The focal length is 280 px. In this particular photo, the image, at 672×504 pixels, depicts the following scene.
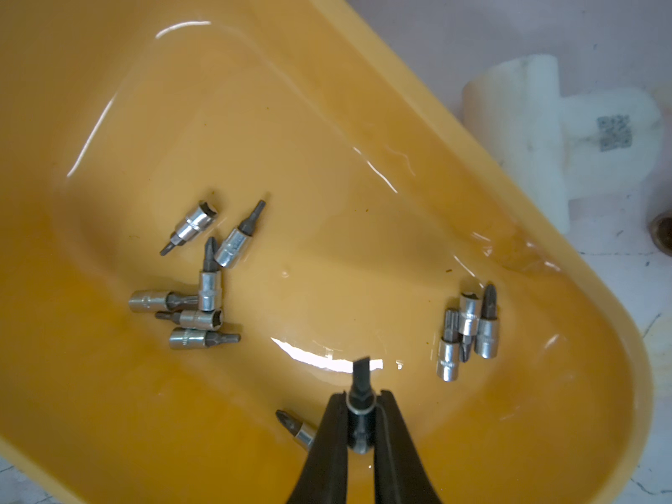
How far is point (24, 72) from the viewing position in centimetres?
11.1

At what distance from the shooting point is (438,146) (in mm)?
72

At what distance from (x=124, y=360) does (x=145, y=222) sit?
61mm

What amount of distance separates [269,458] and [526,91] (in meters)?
0.190

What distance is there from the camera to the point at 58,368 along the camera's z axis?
122 millimetres

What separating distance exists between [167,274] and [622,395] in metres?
0.189

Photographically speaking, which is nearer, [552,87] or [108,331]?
[552,87]

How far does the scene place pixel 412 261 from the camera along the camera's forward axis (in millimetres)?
138

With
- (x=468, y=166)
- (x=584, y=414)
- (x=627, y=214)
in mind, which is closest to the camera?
(x=468, y=166)

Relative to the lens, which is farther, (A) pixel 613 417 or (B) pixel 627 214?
(B) pixel 627 214

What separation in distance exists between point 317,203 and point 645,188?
157 millimetres

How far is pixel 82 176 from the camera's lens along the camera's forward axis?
14.6 cm

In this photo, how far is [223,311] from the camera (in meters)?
0.154

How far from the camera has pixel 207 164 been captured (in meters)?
0.140

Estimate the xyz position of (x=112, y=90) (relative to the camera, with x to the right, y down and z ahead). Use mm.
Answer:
(-99, -68, 134)

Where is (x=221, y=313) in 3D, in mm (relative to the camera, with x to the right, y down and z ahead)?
(-59, 30, 152)

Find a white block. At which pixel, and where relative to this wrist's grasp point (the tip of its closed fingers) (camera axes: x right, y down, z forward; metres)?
(526,130), offset (0.058, -0.088, -0.003)

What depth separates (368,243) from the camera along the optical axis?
139 mm
